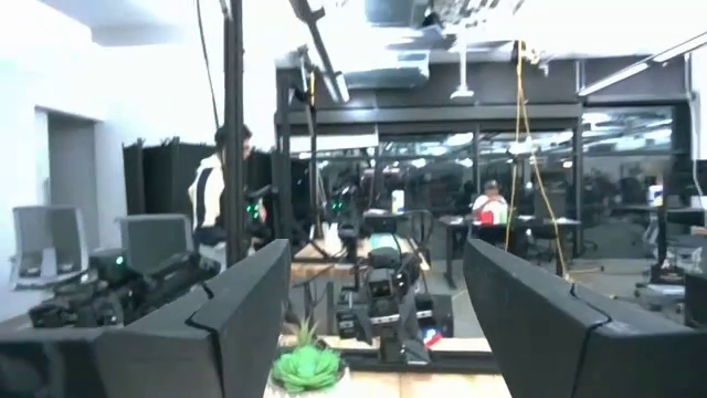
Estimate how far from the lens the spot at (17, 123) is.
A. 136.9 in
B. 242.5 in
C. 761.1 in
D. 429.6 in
A
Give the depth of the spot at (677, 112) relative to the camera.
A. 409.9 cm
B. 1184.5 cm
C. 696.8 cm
A
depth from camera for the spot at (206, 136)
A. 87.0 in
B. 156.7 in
B
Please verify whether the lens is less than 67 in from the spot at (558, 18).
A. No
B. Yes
A
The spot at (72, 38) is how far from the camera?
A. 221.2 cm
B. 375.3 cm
B
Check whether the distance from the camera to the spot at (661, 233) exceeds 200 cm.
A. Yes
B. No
A
